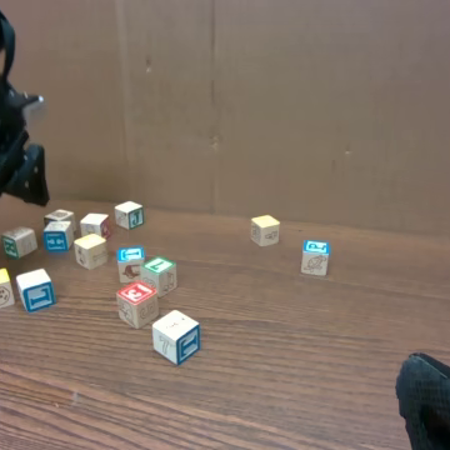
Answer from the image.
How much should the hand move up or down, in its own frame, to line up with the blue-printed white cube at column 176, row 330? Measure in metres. In the gripper frame, the vertical correction needed to align with the blue-printed white cube at column 176, row 330 is 0.159 m down.
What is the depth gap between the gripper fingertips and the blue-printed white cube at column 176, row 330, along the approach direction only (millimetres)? Depth-wise, along the approach, the blue-printed white cube at column 176, row 330 lies in front of the fingers by 208 mm.
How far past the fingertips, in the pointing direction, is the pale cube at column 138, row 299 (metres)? To be level with the pale cube at column 138, row 299, the gripper must still advance 0.254 m.
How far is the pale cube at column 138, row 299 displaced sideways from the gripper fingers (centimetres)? The lateral move that lines the hand up with the pale cube at column 138, row 299 is 6.7 cm left.
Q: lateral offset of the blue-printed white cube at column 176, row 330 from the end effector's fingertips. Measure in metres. With respect to the gripper tips, the lateral displacement of the blue-printed white cube at column 176, row 330 is 0.026 m left.
